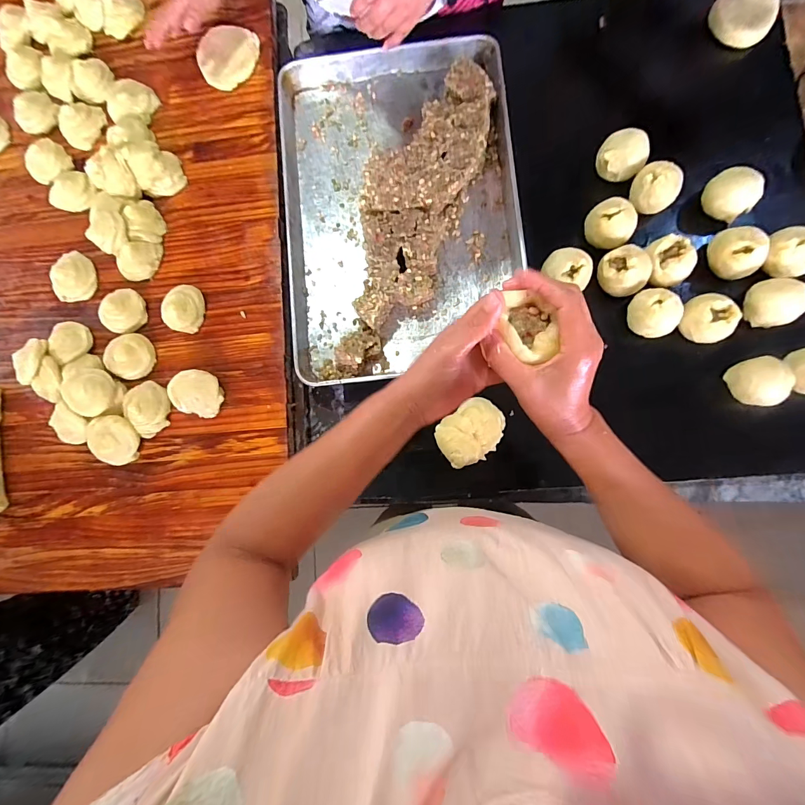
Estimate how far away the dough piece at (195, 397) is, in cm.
62.2
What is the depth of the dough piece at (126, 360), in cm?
64.3
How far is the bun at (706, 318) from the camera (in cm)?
59.8
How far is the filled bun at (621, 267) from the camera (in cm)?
61.2
